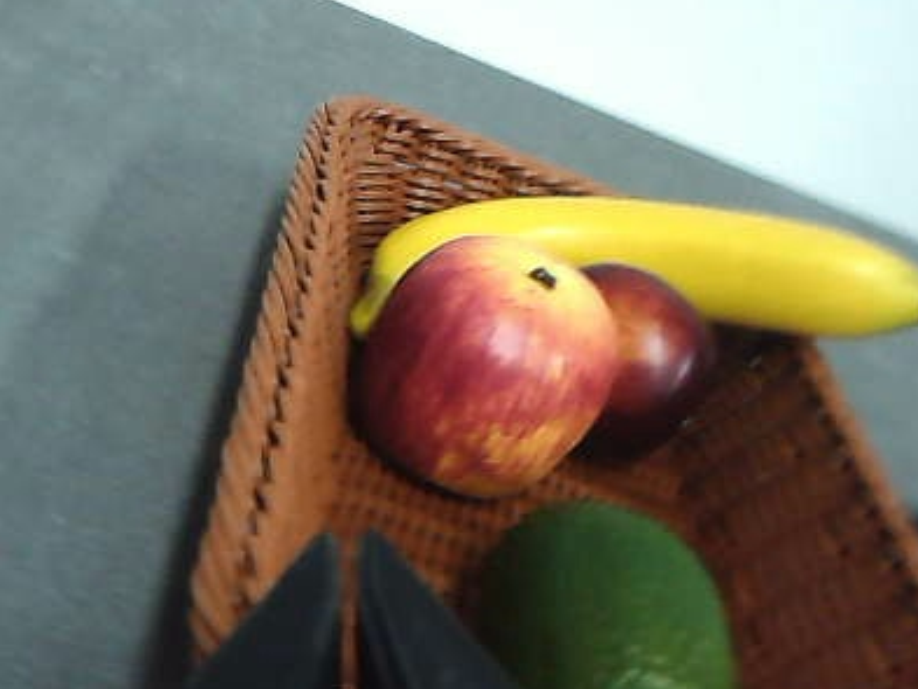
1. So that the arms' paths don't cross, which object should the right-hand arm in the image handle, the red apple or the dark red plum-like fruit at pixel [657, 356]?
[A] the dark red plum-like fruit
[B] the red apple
[A] the dark red plum-like fruit
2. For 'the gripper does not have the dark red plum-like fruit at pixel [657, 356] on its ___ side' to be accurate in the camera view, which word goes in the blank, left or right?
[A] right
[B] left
[B] left
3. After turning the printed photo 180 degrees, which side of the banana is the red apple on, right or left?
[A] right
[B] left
[A] right
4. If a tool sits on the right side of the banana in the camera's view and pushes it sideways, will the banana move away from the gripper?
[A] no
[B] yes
[A] no
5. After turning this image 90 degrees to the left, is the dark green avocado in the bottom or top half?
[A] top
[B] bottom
[A] top
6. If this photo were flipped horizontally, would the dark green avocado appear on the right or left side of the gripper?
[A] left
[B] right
[A] left
